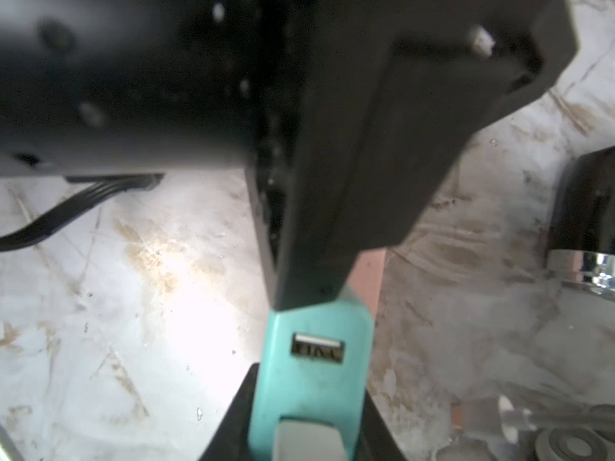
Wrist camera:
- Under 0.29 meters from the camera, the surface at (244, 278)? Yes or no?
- yes
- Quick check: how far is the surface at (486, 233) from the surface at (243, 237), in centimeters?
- 12.9 centimeters
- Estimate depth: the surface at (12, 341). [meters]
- 0.124 meters from the camera.
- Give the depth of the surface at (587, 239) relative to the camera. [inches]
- 4.9 inches.
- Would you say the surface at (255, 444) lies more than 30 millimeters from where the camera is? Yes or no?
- yes
